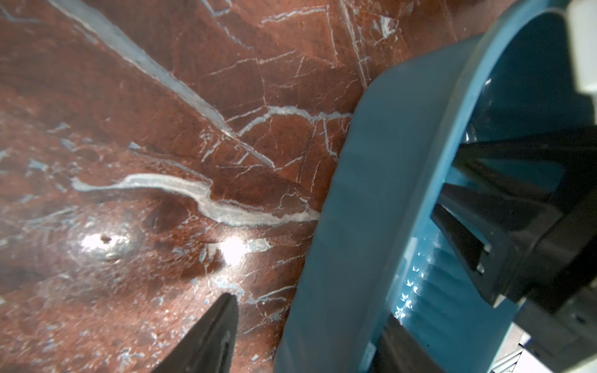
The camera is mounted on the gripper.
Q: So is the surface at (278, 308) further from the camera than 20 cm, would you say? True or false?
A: False.
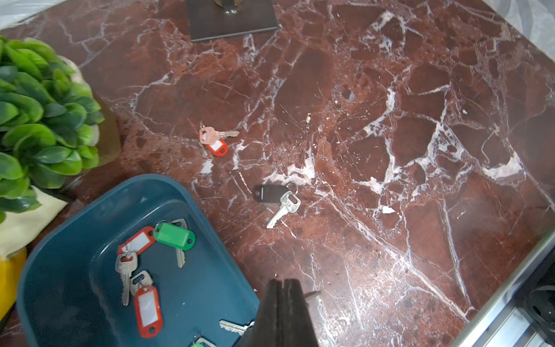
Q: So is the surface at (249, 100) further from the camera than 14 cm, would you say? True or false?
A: True.
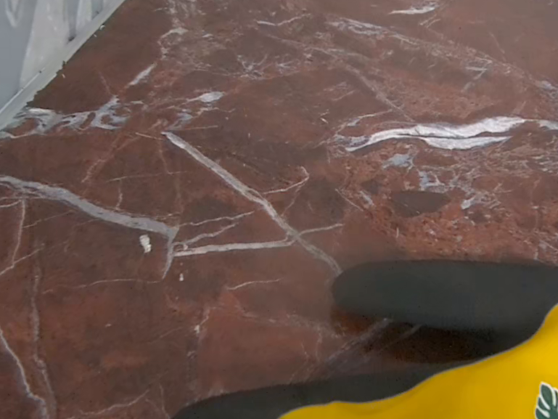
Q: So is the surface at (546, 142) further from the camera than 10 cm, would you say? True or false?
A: True.
